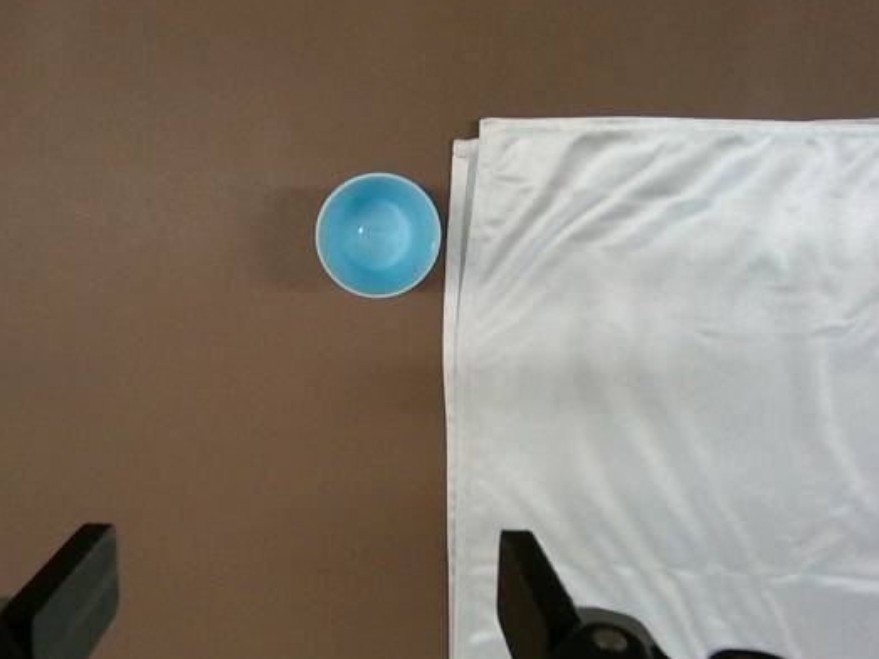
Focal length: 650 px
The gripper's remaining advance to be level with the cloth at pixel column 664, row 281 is 12.7 in.
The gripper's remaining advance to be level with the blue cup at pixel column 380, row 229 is 12.9 in.
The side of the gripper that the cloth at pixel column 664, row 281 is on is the right.
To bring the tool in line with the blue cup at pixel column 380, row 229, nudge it right.
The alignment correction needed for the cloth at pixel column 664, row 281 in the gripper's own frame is 9.6 in to the right and 2.3 in up.
